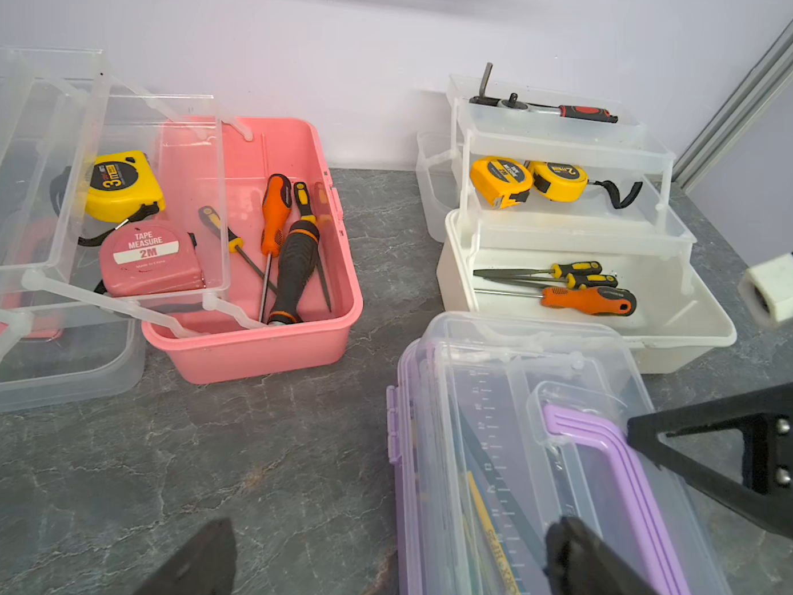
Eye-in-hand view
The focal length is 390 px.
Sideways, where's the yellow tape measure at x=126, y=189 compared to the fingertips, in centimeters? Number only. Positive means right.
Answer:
-19.5
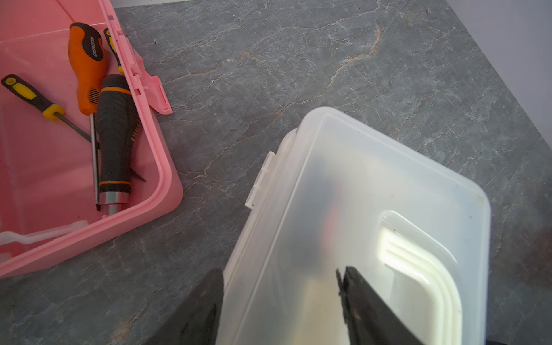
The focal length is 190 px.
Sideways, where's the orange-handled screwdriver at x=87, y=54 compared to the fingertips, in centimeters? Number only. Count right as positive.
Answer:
-20.9
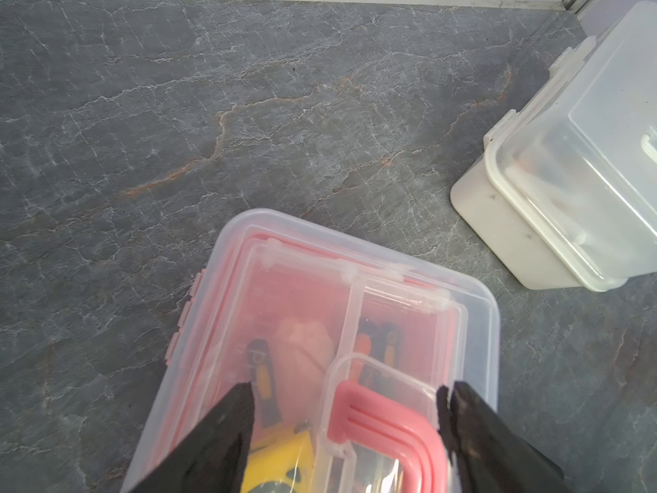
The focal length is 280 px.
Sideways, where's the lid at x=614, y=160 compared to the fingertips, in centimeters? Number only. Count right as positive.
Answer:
18.6
